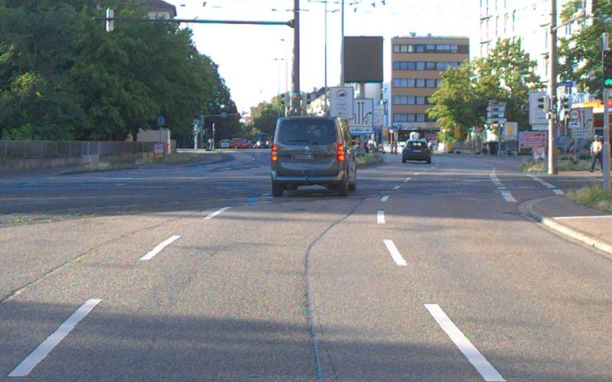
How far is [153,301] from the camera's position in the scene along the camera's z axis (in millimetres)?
9566

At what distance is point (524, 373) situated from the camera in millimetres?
6962

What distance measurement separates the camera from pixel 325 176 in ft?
83.2

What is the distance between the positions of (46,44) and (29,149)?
18.3 m

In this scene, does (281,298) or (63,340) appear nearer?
(63,340)

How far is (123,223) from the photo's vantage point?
17.0 meters

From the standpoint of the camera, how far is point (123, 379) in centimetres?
660

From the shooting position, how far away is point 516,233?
16.7 metres

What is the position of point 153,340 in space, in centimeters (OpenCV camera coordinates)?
(-112, 104, 798)

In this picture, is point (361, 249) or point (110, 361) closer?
point (110, 361)

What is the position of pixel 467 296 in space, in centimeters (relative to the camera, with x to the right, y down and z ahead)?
(150, 93, 1013)

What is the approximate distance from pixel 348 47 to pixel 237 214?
47728mm

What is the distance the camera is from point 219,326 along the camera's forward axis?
841 cm

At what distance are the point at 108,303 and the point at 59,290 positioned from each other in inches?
38.8

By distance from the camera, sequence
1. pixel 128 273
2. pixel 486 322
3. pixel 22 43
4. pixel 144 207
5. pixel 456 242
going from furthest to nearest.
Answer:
pixel 22 43
pixel 144 207
pixel 456 242
pixel 128 273
pixel 486 322

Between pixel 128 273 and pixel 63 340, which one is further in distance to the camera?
pixel 128 273

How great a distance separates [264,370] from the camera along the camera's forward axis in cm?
689

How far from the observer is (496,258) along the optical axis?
13.2 meters

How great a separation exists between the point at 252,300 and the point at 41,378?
10.9 ft

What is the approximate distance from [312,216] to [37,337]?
11.3 m

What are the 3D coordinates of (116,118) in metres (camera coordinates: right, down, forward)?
(-11.92, -4.36, 67.49)

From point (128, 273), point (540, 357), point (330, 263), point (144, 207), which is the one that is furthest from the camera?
point (144, 207)

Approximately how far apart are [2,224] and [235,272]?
6656 millimetres
